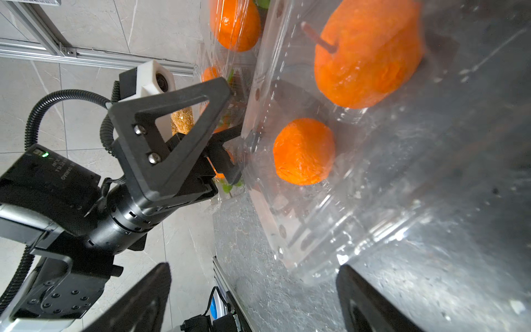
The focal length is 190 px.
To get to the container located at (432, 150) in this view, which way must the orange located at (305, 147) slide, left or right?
Right.
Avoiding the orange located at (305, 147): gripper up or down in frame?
Down.
